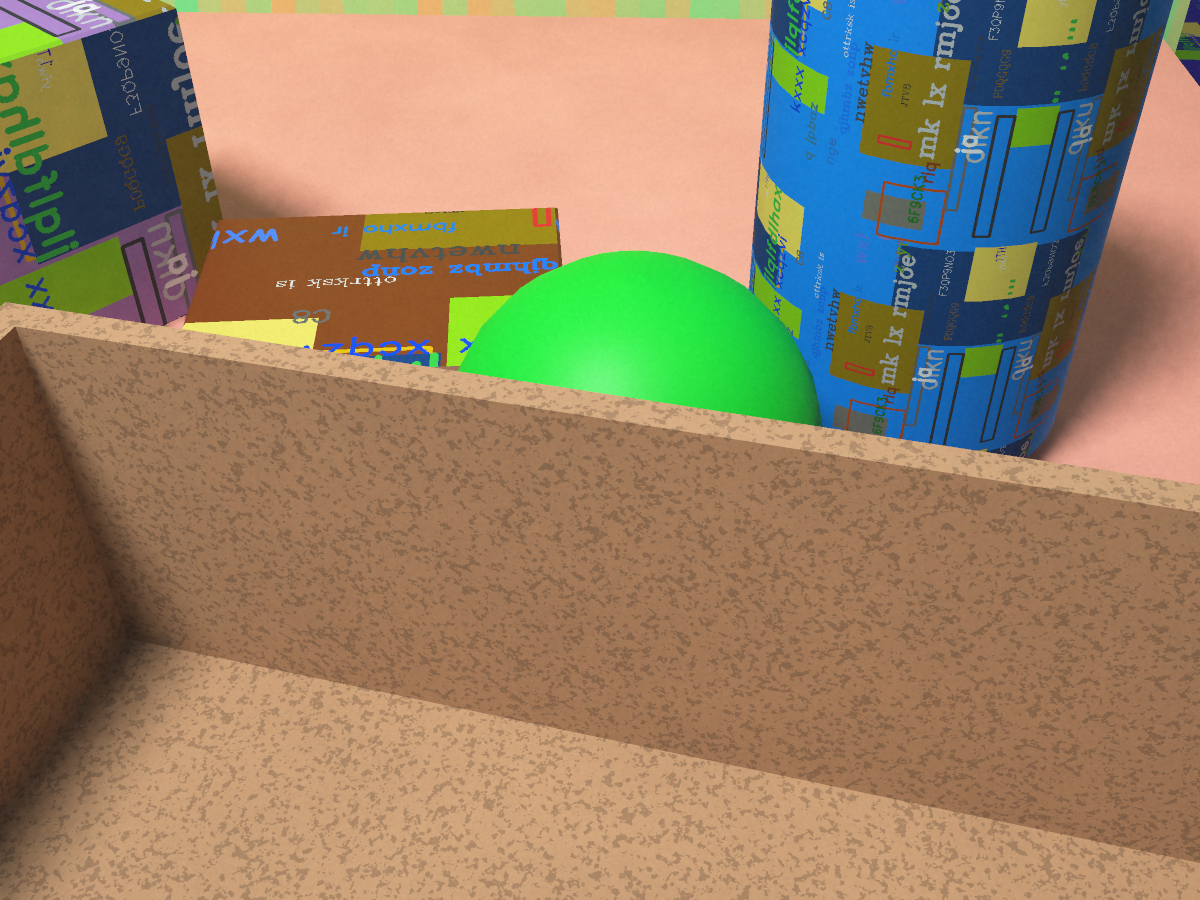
### Say the depth of point (560,898). In cm, please. A rough figure will do. Return JSON.
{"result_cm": 20}

### Say the depth of point (304,178). In cm, please. A rough figure will do. Return JSON.
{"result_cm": 40}

### Say the depth of point (658,760). In cm, please. A rough figure will do. Return JSON.
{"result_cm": 22}

### Say the depth of point (616,697). In cm, please. A rough figure will do. Return JSON.
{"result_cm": 22}

### Say the depth of point (629,849). In cm, please. A rough figure will do. Return JSON.
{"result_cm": 21}

### Say the depth of point (163,292). In cm, please. A rough figure will do. Return JSON.
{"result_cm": 33}

### What distance separates point (375,445) from the camera? In cm, please. A rough figure will do. Return JSON.
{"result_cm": 19}

